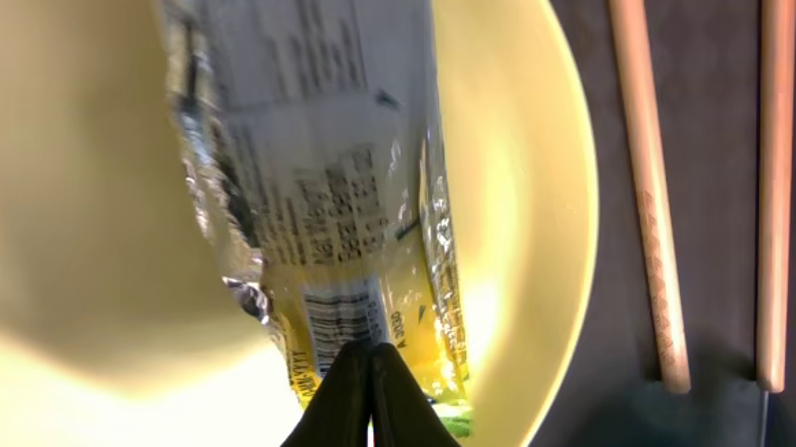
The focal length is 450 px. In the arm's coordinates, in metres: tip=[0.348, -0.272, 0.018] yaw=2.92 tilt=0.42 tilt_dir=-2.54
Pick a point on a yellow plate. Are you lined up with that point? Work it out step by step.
Yellow plate: at (96, 356)
Spot straight below the gripper: (338, 330)
Error right in the image ~ -0.055 m
Error up in the image ~ -0.001 m
Image right, in the arm's axes = (cos(yaw), sin(yaw)) = (cos(2.92), sin(2.92)) = (-0.976, 0.220)
Image up, in the arm's axes = (-sin(yaw), cos(yaw)) = (-0.220, -0.976)
Move = error right * image right + error up * image up = -0.055 * (-0.976, 0.220) + (-0.001) * (-0.220, -0.976) = (0.054, -0.011) m
Target = tip + move = (0.348, -0.272) + (0.054, -0.011) = (0.402, -0.283) m
Distance to move = sqrt(0.054**2 + (-0.011)**2) = 0.055 m
Lined up (within 0.02 m)? 0.055 >= 0.02, so no
